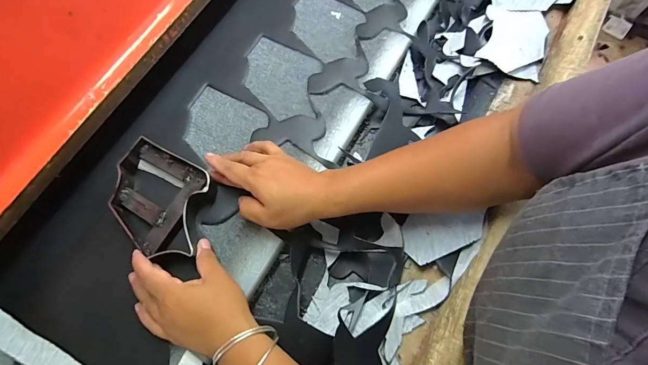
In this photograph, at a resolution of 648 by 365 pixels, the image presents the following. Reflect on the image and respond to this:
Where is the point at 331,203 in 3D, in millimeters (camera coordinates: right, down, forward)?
(8, 22, 356)

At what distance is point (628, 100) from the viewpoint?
23.0 cm

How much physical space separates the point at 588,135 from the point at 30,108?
499 mm

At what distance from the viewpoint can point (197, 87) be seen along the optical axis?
18.26 inches

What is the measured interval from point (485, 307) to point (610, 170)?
0.418ft

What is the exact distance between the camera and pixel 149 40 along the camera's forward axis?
40.5 cm

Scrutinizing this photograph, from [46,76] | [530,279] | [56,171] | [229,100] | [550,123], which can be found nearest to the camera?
[530,279]

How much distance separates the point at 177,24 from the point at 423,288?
17.72 inches

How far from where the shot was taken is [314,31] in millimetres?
500

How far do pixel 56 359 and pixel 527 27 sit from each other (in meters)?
0.74

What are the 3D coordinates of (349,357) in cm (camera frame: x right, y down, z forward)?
(2.7, 18.5, 35.3)

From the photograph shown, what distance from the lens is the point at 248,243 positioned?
396 millimetres

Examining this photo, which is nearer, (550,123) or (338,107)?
(550,123)

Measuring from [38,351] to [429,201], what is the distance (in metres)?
0.45

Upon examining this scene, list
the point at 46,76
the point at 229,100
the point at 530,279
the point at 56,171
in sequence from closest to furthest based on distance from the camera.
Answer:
1. the point at 530,279
2. the point at 46,76
3. the point at 56,171
4. the point at 229,100

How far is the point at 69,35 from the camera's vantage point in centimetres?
33.7

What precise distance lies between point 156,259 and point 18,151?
0.17 metres

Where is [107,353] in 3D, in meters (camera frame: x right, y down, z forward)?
(-0.236, 0.186, 0.355)

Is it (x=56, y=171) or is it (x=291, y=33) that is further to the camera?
(x=291, y=33)

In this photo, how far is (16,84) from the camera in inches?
12.29

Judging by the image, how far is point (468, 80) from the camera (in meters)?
0.50

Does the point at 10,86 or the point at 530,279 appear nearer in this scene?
the point at 530,279

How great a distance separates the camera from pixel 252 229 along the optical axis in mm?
401
